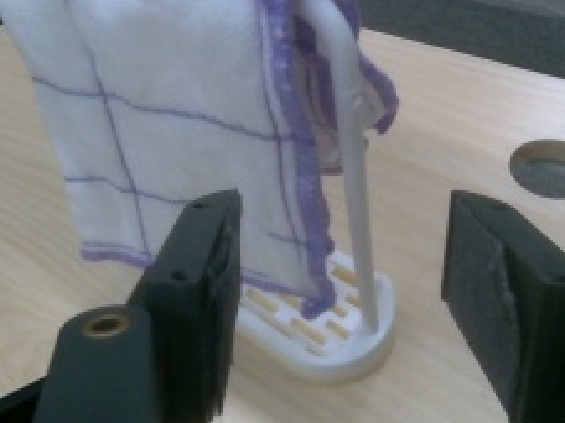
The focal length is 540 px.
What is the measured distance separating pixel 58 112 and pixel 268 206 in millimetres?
96

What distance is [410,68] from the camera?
0.406m

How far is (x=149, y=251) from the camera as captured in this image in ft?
0.785

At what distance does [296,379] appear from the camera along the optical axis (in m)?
0.271

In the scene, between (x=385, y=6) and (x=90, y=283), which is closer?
(x=90, y=283)

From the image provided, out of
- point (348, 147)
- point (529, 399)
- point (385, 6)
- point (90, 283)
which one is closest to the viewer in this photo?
point (529, 399)

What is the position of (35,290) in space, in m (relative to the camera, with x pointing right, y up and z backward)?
(-0.153, -0.049, -0.338)

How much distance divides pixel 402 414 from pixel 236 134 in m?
0.161

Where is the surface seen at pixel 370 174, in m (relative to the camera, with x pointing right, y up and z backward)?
(0.057, 0.024, -0.347)

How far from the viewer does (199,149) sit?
0.600ft

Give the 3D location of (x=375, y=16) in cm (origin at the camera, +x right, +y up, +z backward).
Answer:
(26.9, 56.6, -153.3)

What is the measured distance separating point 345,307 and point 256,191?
11.8 centimetres

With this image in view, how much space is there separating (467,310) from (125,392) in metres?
0.058

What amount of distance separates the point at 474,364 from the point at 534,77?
22.3cm

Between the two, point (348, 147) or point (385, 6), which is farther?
point (385, 6)

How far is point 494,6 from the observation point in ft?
4.796

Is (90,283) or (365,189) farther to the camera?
(90,283)

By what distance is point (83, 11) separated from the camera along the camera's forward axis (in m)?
0.170

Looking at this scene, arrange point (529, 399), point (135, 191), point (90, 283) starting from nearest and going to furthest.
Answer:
point (529, 399) → point (135, 191) → point (90, 283)

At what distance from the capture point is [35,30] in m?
0.190

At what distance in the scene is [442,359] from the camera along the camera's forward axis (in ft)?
0.864

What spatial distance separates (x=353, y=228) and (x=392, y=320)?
82 mm

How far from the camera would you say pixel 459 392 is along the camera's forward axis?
0.252 metres
